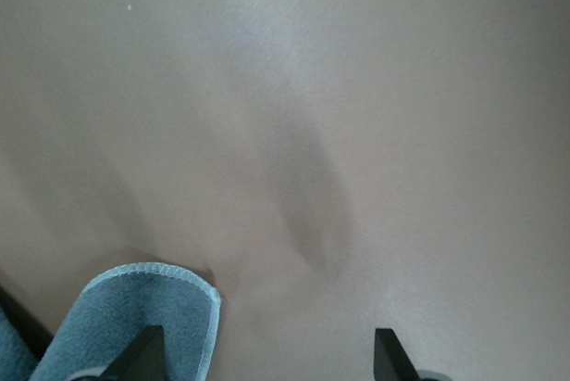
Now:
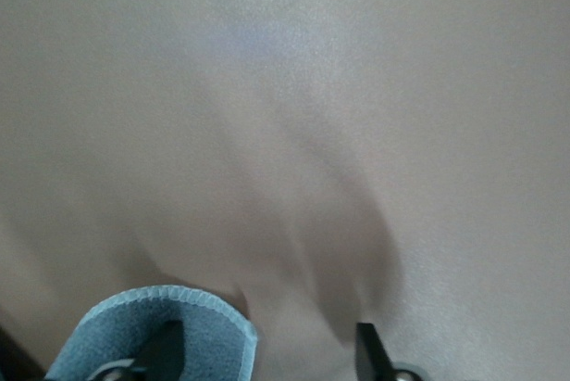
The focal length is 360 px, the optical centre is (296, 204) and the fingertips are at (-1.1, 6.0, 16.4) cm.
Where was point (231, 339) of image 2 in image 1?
[201, 304]
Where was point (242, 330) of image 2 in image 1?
[209, 295]
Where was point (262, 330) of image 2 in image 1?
[224, 294]
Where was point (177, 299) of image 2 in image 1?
[158, 273]
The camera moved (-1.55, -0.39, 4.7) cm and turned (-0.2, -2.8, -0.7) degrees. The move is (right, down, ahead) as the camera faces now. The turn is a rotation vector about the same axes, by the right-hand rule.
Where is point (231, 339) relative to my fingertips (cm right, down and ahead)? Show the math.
Same point in image 1: (201, 304)
Lens distortion: small
Corrected for the turn = (201, 304) rotated by (0.2, 2.8, 0.7) degrees = (218, 300)
Shift in y = 300 − 339 = -39 px
Pixels from centre = 300 − 204 = 96 px
Depth = (focal length × move down − pixels from centre × move ahead) / shift = (360 × (-0.39) − 96 × 4.7) / (-39) = (-140.4 − 451.2) / (-39) = -591.6 / (-39) = 15.2 cm
Right of the camera = (x − centre x) × depth / focal length = (231 − 296) × 15.2 / 360 = -2.7 cm
Down from the camera = (y − centre y) × depth / focal length = (339 − 204) × 15.2 / 360 = 5.7 cm
From the fingertips = (right, down, depth) − fingertips = (-2.7, 5.7, 15.2) − (-1.1, 6.0, 16.4) = (-1.6, -0.3, -1.2) cm
Would closing now pinch that exact spot? yes
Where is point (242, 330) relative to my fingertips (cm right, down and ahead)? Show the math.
Same point in image 1: (209, 295)
Lens distortion: small
Corrected for the turn = (209, 295) rotated by (0.2, 2.8, 0.7) degrees = (226, 292)
Shift in y = 292 − 330 = -38 px
Pixels from centre = 292 − 204 = 88 px
Depth = (focal length × move down − pixels from centre × move ahead) / shift = (360 × (-0.39) − 88 × 4.7) / (-38) = (-140.4 − 413.6) / (-38) = -554 / (-38) = 14.6 cm
Right of the camera = (x − centre x) × depth / focal length = (242 − 296) × 14.6 / 360 = -2.2 cm
Down from the camera = (y − centre y) × depth / focal length = (330 − 204) × 14.6 / 360 = 5.1 cm
From the fingertips = (right, down, depth) − fingertips = (-2.2, 5.1, 14.6) − (-1.1, 6.0, 16.4) = (-1.1, -0.9, -1.8) cm
Would closing now pinch that exact spot? maybe
